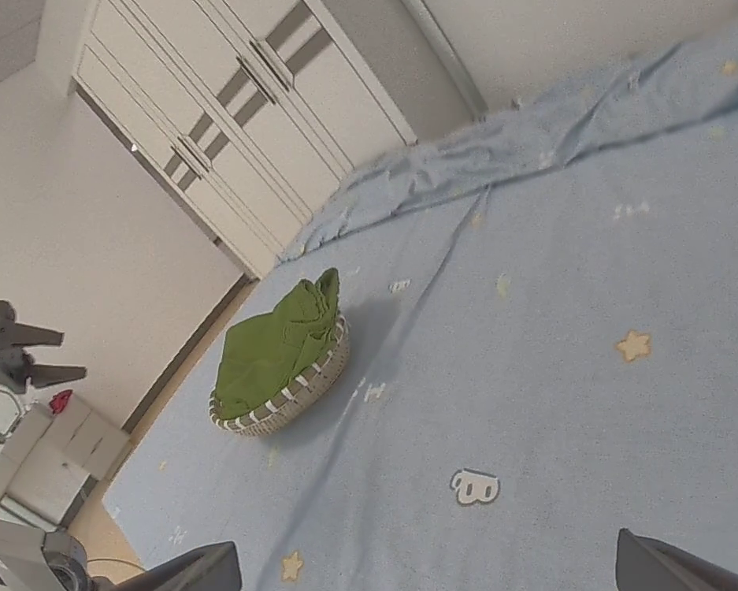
Operator: What's the camera's distance to the spot at pixel (114, 168)? (in feet) Roughly is fine.
Robot: 11ft.
Operator: closest to cam between the spot at pixel (481, 585) and the spot at pixel (450, 487)?
Robot: The spot at pixel (481, 585).
Operator: How distant is the spot at pixel (114, 168) from the spot at pixel (281, 148)? (in feet) Roughly is fine.
Robot: 8ft.
Operator: What's the z-distance of the spot at pixel (287, 299) from the camera? (in feet) Roughly is fine.
Robot: 2ft.
